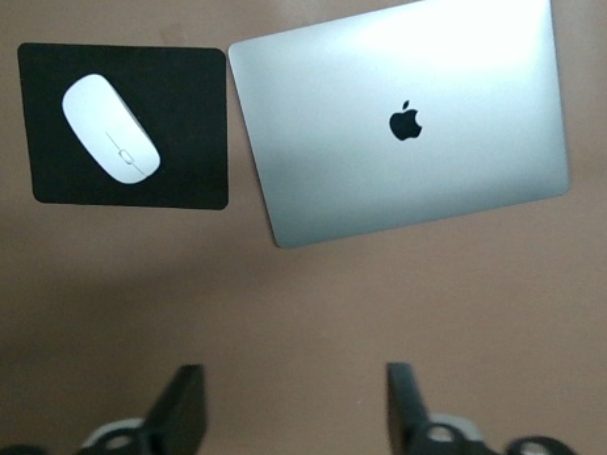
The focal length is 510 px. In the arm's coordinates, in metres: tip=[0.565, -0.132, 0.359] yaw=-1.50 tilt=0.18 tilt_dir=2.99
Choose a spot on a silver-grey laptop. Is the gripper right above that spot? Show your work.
Silver-grey laptop: at (413, 112)
Spot straight below the gripper: (331, 165)
Error right in the image ≈ 0.080 m
Error up in the image ≈ 0.051 m
Image right, in the arm's axes = (cos(yaw), sin(yaw)) = (cos(-1.50), sin(-1.50)) = (0.071, -0.997)
Image up, in the arm's axes = (-sin(yaw), cos(yaw)) = (0.997, 0.071)
Move = error right * image right + error up * image up = 0.080 * (0.071, -0.997) + 0.051 * (0.997, 0.071) = (0.057, -0.076) m
Target = tip + move = (0.565, -0.132) + (0.057, -0.076) = (0.622, -0.208) m
Distance to move = sqrt(0.057^2 + (-0.076)^2) = 0.095 m
Lined up (within 0.02 m)? 0.095 >= 0.02, so no
